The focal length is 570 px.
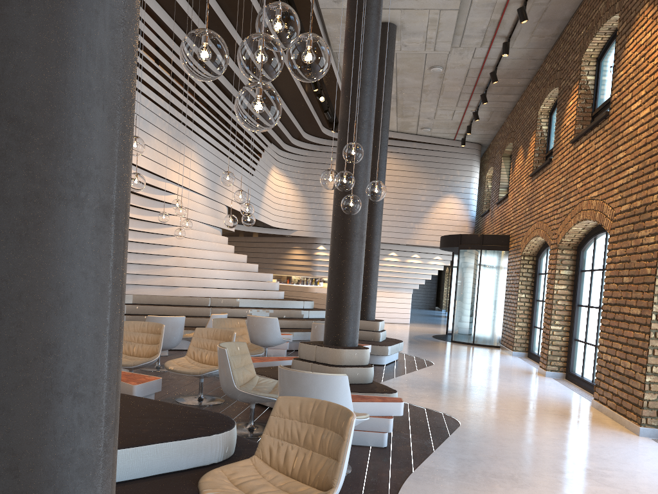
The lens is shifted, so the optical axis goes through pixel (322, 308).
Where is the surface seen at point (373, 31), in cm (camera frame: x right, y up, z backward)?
(52, 284, -580)

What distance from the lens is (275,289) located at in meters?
12.1

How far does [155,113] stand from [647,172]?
271 inches

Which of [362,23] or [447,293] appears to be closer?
[362,23]

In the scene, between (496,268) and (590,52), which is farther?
(496,268)

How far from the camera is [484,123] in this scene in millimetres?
16232

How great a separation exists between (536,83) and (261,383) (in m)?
10.2

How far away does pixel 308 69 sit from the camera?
2.05 m

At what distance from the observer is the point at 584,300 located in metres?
9.11

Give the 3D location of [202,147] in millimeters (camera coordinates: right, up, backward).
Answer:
(-2312, 3102, -10945)

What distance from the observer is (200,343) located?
639 cm

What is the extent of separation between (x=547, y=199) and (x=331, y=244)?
20.2ft

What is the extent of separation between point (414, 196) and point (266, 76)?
16.8 metres

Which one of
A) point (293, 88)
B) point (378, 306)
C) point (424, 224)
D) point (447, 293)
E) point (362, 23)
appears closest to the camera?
point (362, 23)

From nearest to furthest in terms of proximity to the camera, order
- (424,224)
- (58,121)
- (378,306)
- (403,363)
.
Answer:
(58,121) < (403,363) < (424,224) < (378,306)

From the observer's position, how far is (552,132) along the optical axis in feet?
38.2

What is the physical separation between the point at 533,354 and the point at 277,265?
10.1 meters

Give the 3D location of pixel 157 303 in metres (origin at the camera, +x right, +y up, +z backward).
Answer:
(-2.93, 0.09, -10.09)

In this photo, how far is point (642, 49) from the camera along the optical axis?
6.57 metres

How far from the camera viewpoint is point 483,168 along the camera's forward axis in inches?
772

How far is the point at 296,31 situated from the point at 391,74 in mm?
8718

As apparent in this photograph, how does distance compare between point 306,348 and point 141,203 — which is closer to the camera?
point 306,348

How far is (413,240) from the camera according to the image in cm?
1838
